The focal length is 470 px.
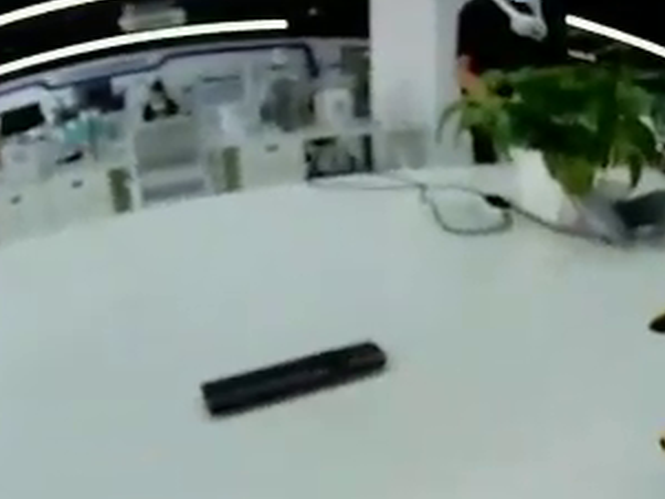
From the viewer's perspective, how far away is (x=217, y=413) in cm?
32.0

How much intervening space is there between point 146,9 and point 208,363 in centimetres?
491.2

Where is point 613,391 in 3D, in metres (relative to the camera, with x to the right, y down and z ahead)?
(0.215, 0.107, 0.302)

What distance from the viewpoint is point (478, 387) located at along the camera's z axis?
1.079ft

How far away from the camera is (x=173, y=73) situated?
4.528 meters

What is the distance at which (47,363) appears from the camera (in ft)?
1.304

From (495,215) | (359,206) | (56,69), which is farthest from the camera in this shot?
(56,69)

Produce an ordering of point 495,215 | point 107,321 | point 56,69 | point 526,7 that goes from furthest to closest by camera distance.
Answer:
point 56,69 → point 526,7 → point 495,215 → point 107,321

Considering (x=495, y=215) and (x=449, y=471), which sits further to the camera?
(x=495, y=215)

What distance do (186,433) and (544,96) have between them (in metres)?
0.688

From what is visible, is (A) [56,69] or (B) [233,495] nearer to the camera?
(B) [233,495]

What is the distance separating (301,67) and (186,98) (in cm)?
124.2

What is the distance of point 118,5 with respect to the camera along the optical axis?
13.197 feet

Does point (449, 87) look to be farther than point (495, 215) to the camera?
Yes

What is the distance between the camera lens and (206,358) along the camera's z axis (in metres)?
0.396

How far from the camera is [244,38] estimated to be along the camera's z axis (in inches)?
180.27

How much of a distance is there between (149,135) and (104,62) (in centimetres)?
260.1

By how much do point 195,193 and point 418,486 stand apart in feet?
8.492

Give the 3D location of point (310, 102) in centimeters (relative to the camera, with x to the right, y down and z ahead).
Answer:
(-19.6, -120.3, 371.1)

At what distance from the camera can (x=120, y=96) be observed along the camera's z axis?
4417mm

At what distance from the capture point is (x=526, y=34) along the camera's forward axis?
4.741 ft

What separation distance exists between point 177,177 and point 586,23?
10.725 feet

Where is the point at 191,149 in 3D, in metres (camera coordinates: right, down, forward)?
(-0.838, -0.600, 2.643)
